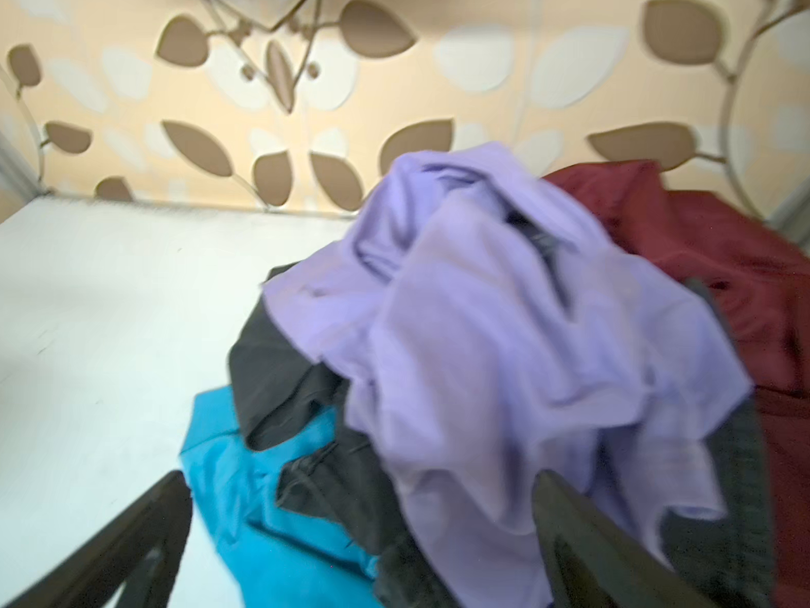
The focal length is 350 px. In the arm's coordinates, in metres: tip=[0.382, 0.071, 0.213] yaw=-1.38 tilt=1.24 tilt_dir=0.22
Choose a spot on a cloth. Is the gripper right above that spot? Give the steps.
Cloth: at (296, 563)
Going straight down, the gripper lands at: (375, 565)
Offset right in the image: about -0.056 m
Offset up in the image: about 0.011 m
Image right, in the arm's axes = (cos(yaw), sin(yaw)) = (cos(-1.38), sin(-1.38)) = (0.190, -0.982)
Image up, in the arm's axes = (-sin(yaw), cos(yaw)) = (0.982, 0.190)
Move = offset right * image right + offset up * image up = -0.056 * (0.190, -0.982) + 0.011 * (0.982, 0.190) = (0.000, 0.057) m
Goal = tip + move = (0.382, 0.071) + (0.000, 0.057) = (0.382, 0.128) m
Length of the move = sqrt(0.000^2 + 0.057^2) = 0.057 m
Lined up (within 0.02 m)? 0.057 >= 0.02, so no
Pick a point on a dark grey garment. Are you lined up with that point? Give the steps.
Dark grey garment: at (283, 389)
Going straight down, the gripper lands at: (375, 565)
Offset right in the image: about -0.065 m
Offset up in the image: about 0.103 m
Image right, in the arm's axes = (cos(yaw), sin(yaw)) = (cos(-1.38), sin(-1.38)) = (0.190, -0.982)
Image up, in the arm's axes = (-sin(yaw), cos(yaw)) = (0.982, 0.190)
Move = offset right * image right + offset up * image up = -0.065 * (0.190, -0.982) + 0.103 * (0.982, 0.190) = (0.089, 0.083) m
Goal = tip + move = (0.382, 0.071) + (0.089, 0.083) = (0.471, 0.154) m
Length of the move = sqrt(0.089^2 + 0.083^2) = 0.122 m
Lined up (within 0.02 m)? 0.122 >= 0.02, so no
